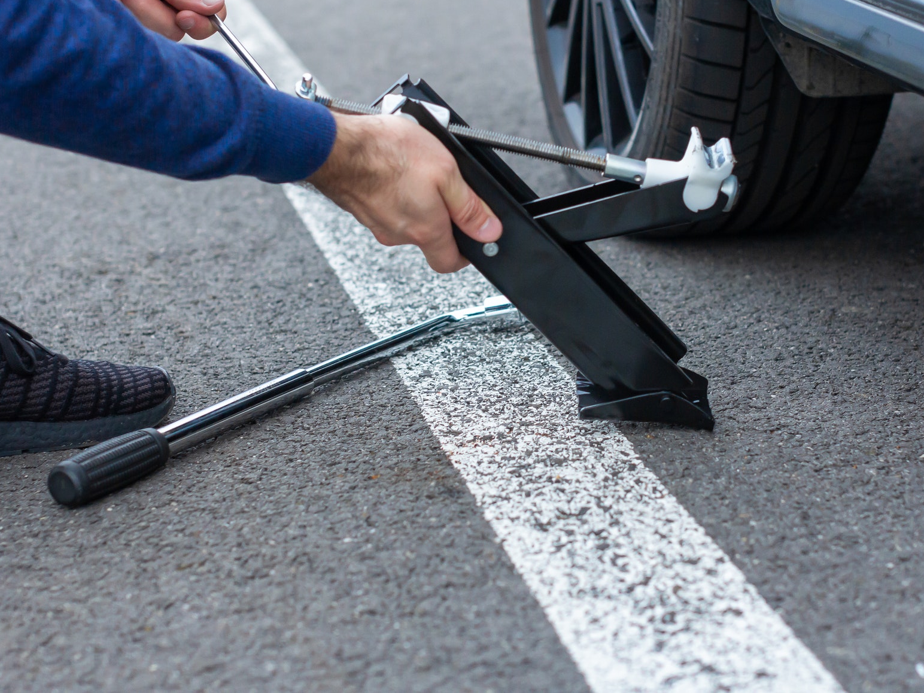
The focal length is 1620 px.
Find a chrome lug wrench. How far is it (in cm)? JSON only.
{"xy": [234, 412], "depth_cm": 109.1}
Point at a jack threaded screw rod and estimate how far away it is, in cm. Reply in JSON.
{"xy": [501, 141], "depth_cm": 100.9}
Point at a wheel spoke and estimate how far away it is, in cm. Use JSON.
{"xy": [601, 74], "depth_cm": 138.9}
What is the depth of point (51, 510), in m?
1.030
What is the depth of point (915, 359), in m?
1.168
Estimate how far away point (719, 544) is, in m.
0.966
